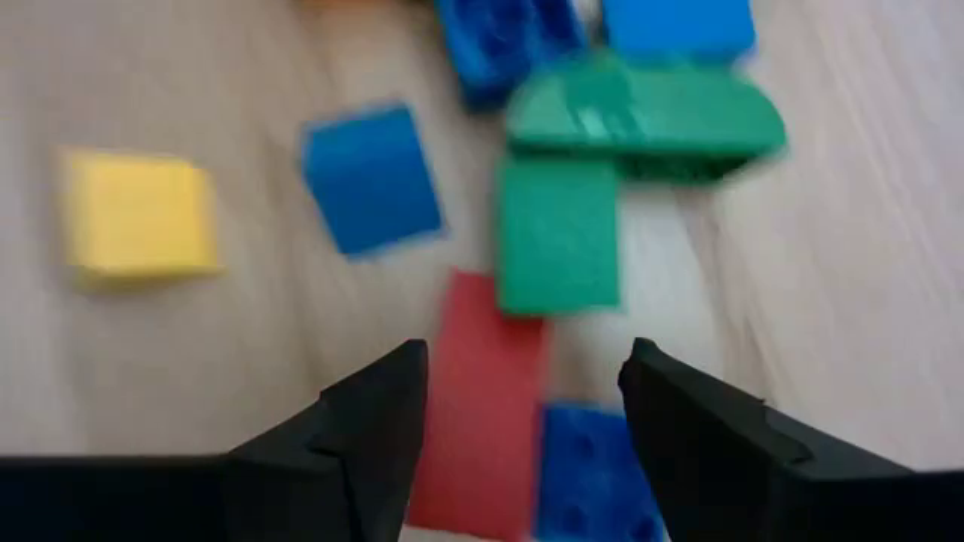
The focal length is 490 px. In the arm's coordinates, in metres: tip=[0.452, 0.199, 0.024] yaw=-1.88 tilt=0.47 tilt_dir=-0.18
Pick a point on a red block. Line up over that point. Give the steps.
Red block: at (485, 395)
Where the gripper would land: (528, 354)
Gap right in the picture ≈ -0.010 m
Gap up in the picture ≈ -0.009 m
Picture right, in the arm's axes = (cos(yaw), sin(yaw)) = (cos(-1.88), sin(-1.88)) = (-0.304, -0.953)
Picture up, in the arm's axes = (-sin(yaw), cos(yaw)) = (0.953, -0.304)
Move = gap right · picture right + gap up · picture up = -0.010 · (-0.304, -0.953) + (-0.009) · (0.953, -0.304) = (-0.006, 0.012) m
Target = tip + move = (0.452, 0.199) + (-0.006, 0.012) = (0.446, 0.211) m
Distance to move = √((-0.006)² + 0.012²) = 0.013 m
Lined up already (within 0.02 m)? 0.013 < 0.02, so yes
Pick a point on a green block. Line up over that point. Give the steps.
Green block: at (558, 234)
Where the gripper would land: (528, 354)
Gap right in the picture ≈ 0.007 m
Gap up in the picture ≈ 0.028 m
Picture right, in the arm's axes = (cos(yaw), sin(yaw)) = (cos(-1.88), sin(-1.88)) = (-0.304, -0.953)
Picture up, in the arm's axes = (-sin(yaw), cos(yaw)) = (0.953, -0.304)
Move = gap right · picture right + gap up · picture up = 0.007 · (-0.304, -0.953) + 0.028 · (0.953, -0.304) = (0.025, -0.015) m
Target = tip + move = (0.452, 0.199) + (0.025, -0.015) = (0.477, 0.184) m
Distance to move = √(0.025² + (-0.015)²) = 0.029 m
Lined up already (within 0.02 m)? 0.029 ≥ 0.02, so no
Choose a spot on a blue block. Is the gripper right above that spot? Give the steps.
Blue block: at (371, 178)
Where the gripper would land: (528, 354)
Gap right in the picture ≈ -0.040 m
Gap up in the picture ≈ 0.044 m
Picture right, in the arm's axes = (cos(yaw), sin(yaw)) = (cos(-1.88), sin(-1.88)) = (-0.304, -0.953)
Picture up, in the arm's axes = (-sin(yaw), cos(yaw)) = (0.953, -0.304)
Move = gap right · picture right + gap up · picture up = -0.040 · (-0.304, -0.953) + 0.044 · (0.953, -0.304) = (0.054, 0.025) m
Target = tip + move = (0.452, 0.199) + (0.054, 0.025) = (0.506, 0.224) m
Distance to move = √(0.054² + 0.025²) = 0.060 m
Lined up (within 0.02 m)? 0.060 ≥ 0.02, so no
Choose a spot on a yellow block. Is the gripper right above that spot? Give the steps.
Yellow block: at (139, 216)
Where the gripper would land: (528, 354)
Gap right in the picture ≈ -0.100 m
Gap up in the picture ≈ 0.034 m
Picture right, in the arm's axes = (cos(yaw), sin(yaw)) = (cos(-1.88), sin(-1.88)) = (-0.304, -0.953)
Picture up, in the arm's axes = (-sin(yaw), cos(yaw)) = (0.953, -0.304)
Move = gap right · picture right + gap up · picture up = -0.100 · (-0.304, -0.953) + 0.034 · (0.953, -0.304) = (0.063, 0.085) m
Target = tip + move = (0.452, 0.199) + (0.063, 0.085) = (0.515, 0.284) m
Distance to move = √(0.063² + 0.085²) = 0.106 m
Lined up (within 0.02 m)? 0.106 ≥ 0.02, so no
